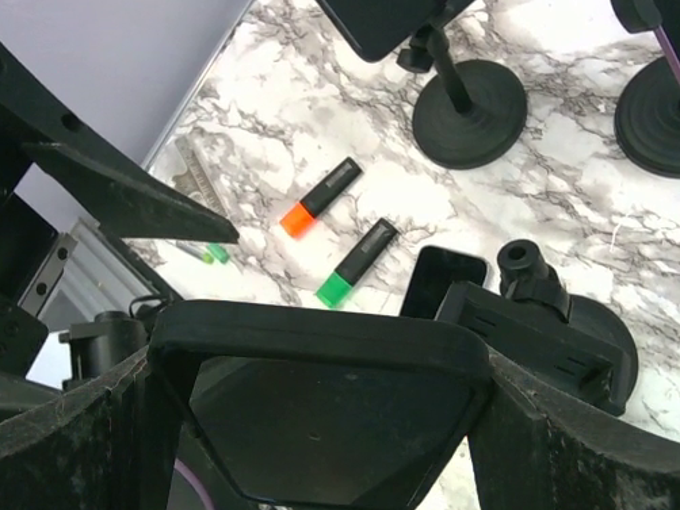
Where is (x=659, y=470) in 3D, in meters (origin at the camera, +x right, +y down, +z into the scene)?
(0.034, 0.023, 0.055)

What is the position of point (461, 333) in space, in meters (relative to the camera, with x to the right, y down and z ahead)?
(0.025, 0.016, 0.108)

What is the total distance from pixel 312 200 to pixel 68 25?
1.146 ft

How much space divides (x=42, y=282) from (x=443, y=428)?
0.20 m

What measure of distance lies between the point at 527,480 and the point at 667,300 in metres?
0.41

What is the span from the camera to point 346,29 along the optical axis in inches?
12.70

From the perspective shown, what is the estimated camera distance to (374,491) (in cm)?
16.7

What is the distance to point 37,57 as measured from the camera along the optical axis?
1.994 ft

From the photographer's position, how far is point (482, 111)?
20.17 inches

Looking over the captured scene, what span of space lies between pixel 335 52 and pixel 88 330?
40.9 centimetres

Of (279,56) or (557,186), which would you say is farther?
(279,56)

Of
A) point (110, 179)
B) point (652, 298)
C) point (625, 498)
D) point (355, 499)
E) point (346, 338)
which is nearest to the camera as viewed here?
point (625, 498)

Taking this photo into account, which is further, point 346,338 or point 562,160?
point 562,160

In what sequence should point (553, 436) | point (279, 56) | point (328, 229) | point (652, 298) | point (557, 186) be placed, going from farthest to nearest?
point (279, 56) → point (328, 229) → point (557, 186) → point (652, 298) → point (553, 436)

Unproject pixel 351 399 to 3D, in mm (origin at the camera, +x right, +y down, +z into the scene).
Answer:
(3, 32, 117)

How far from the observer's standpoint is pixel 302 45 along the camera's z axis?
65.7cm

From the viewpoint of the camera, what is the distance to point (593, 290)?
44.8 cm

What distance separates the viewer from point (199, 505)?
1.839 ft

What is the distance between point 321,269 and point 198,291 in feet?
0.55

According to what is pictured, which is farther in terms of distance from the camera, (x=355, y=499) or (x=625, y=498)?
(x=355, y=499)

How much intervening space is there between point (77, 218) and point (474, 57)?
0.57m

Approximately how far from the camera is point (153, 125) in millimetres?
760

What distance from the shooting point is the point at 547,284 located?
0.21 meters
